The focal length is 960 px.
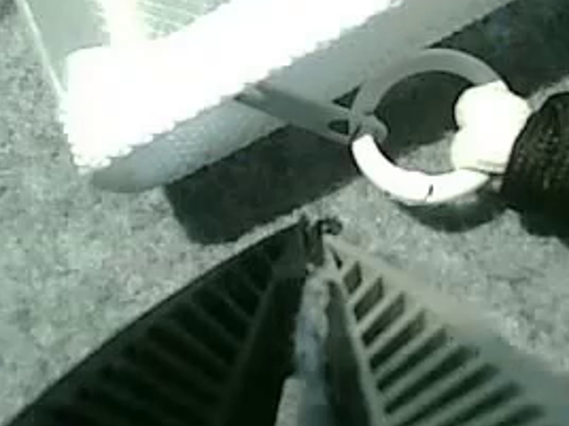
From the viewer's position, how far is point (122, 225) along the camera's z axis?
0.149 m

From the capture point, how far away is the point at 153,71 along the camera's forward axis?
11.3cm

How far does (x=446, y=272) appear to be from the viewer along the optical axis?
13.5 cm

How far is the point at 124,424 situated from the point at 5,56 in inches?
3.11

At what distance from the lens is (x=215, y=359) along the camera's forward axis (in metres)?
0.107

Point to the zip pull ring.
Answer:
(415, 128)

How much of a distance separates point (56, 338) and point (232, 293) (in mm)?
43

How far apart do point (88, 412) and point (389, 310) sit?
0.118 feet

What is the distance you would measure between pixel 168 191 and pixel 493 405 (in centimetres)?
6.7

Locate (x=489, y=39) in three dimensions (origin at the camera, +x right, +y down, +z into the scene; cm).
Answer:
(2.9, -2.5, 13.3)

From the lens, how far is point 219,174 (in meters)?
0.145

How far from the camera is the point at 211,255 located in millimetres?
145

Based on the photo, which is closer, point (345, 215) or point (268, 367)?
point (268, 367)

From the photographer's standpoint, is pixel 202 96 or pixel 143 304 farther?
pixel 143 304

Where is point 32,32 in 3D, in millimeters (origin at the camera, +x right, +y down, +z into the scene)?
(-40, -29, 153)

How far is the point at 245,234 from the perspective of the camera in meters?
0.144

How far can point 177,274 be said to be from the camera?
14.7 centimetres
